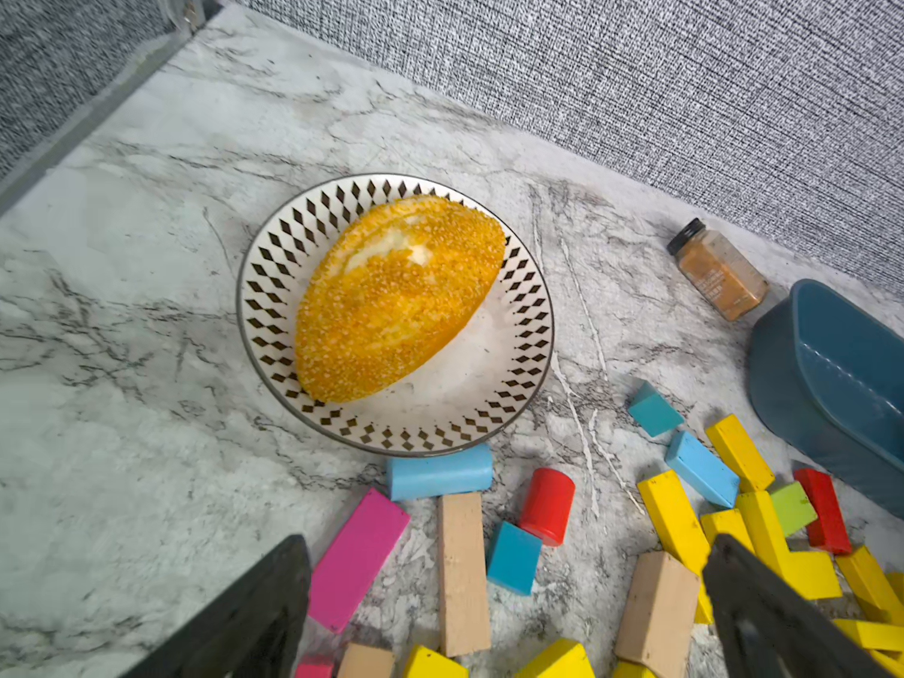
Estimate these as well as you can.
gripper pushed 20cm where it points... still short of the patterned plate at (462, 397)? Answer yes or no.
no
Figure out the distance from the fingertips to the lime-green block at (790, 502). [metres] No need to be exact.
about 0.34m
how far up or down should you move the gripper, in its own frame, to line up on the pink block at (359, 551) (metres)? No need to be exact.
down by 0.11m
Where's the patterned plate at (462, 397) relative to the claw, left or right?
left
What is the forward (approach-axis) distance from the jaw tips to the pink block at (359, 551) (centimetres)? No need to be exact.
about 8cm
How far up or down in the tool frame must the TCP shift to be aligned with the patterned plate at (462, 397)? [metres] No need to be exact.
down by 0.08m
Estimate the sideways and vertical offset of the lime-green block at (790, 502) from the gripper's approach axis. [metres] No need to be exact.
right by 0.24m, down by 0.18m
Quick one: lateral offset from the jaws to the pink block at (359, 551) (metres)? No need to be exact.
left by 0.07m
